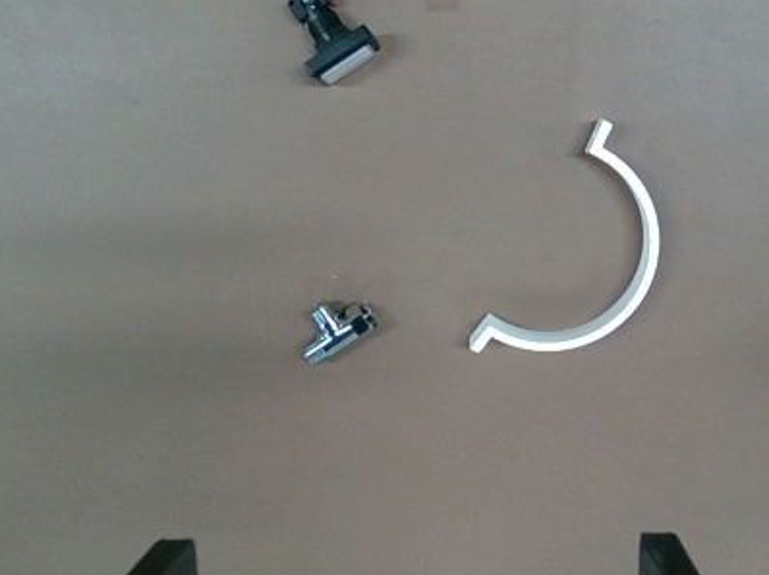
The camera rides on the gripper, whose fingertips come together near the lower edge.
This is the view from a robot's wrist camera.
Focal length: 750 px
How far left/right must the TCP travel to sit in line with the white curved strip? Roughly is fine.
Right 0.07m.
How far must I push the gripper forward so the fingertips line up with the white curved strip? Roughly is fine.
Approximately 0.40m.
